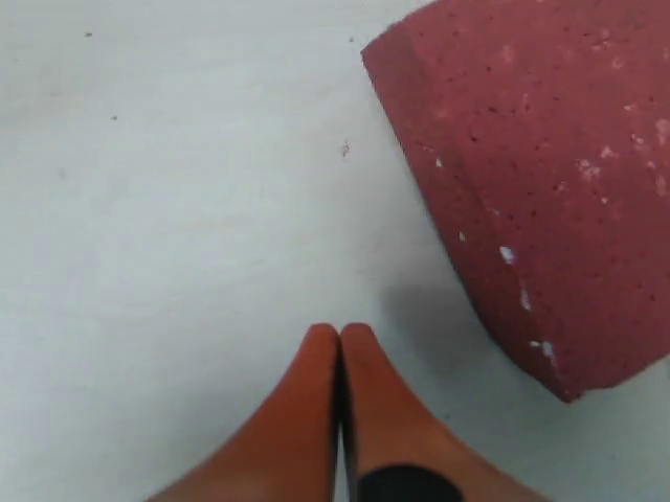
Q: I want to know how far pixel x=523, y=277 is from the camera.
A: 14.4 cm.
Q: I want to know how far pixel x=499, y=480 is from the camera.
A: 6.2 cm.
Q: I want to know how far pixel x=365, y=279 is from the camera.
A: 18.2 cm.
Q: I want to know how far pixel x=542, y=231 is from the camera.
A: 14.8 cm.
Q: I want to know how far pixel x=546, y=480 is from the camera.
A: 18.6 cm.
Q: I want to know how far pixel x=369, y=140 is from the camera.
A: 19.5 cm.
